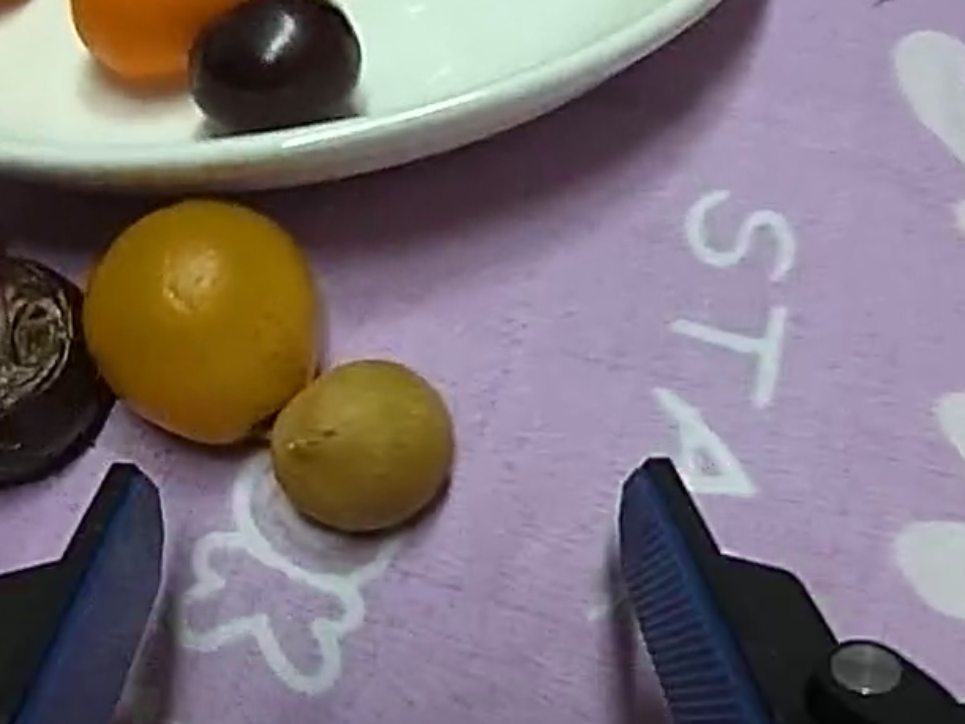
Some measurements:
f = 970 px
Which way the white plate @ <665, 29> moves to reach the tan fruit @ <365, 443>, left or right in the image: left.
Considering only the image's vertical axis, the way the tan fruit @ <365, 443> lies from the white plate @ <665, 29> is down.
